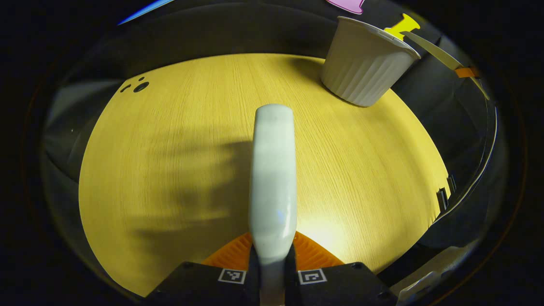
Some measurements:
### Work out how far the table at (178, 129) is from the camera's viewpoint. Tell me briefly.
It's roughly 204 mm from the lens.

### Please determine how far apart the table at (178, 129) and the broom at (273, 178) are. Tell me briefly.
The distance is about 189 mm.

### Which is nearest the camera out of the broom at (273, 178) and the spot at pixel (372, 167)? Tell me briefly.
The broom at (273, 178), I think.

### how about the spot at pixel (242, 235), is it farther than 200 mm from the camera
no

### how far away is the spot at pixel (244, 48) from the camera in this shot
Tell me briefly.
Roughly 306 mm from the viewpoint.

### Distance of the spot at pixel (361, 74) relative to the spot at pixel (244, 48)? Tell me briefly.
It's about 287 mm.

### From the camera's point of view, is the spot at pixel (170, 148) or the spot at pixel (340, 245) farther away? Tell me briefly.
Farther: the spot at pixel (170, 148)

